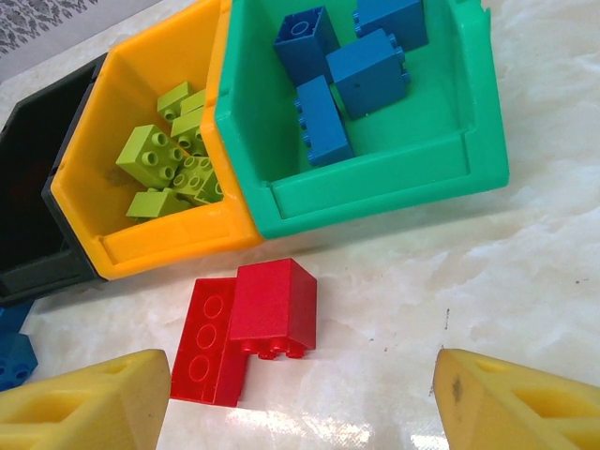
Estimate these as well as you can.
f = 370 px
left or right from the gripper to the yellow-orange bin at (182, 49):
Left.
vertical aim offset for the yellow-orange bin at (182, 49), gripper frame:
Up by 3 in.
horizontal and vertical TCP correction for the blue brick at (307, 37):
Right by 0 in, up by 3 in.
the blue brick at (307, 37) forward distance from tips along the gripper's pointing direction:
8 in.
